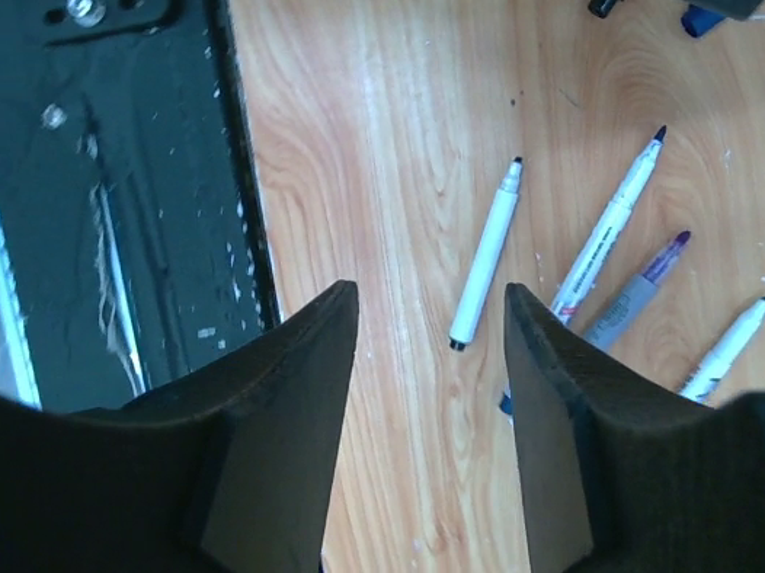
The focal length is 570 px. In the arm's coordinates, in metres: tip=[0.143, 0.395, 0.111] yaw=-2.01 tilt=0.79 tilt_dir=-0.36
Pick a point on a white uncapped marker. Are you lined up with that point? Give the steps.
White uncapped marker: at (487, 253)
Spot straight below the gripper: (456, 250)
Error right in the picture ≈ 0.013 m
Error up in the picture ≈ 0.000 m
Picture right, in the arm's axes = (cos(yaw), sin(yaw)) = (cos(-2.01), sin(-2.01)) = (-0.425, -0.905)
Picture up, in the arm's axes = (-sin(yaw), cos(yaw)) = (0.905, -0.425)
Move = error right · picture right + error up · picture up = 0.013 · (-0.425, -0.905) + 0.000 · (0.905, -0.425) = (-0.006, -0.012) m
Goal = tip + move = (0.143, 0.395) + (-0.006, -0.012) = (0.137, 0.383) m
Length of the move = √((-0.006)² + (-0.012)²) = 0.013 m
Lined up (within 0.02 m)? 0.013 < 0.02, so yes
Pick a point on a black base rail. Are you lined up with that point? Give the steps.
Black base rail: at (109, 140)
Spot straight below the gripper: (456, 250)
Error right in the picture ≈ -0.157 m
Error up in the picture ≈ 0.048 m
Picture right, in the arm's axes = (cos(yaw), sin(yaw)) = (cos(-2.01), sin(-2.01)) = (-0.425, -0.905)
Picture up, in the arm's axes = (-sin(yaw), cos(yaw)) = (0.905, -0.425)
Move = error right · picture right + error up · picture up = -0.157 · (-0.425, -0.905) + 0.048 · (0.905, -0.425) = (0.110, 0.122) m
Goal = tip + move = (0.143, 0.395) + (0.110, 0.122) = (0.253, 0.517) m
Length of the move = √(0.110² + 0.122²) = 0.164 m
Lined up (within 0.02 m)? 0.164 ≥ 0.02, so no
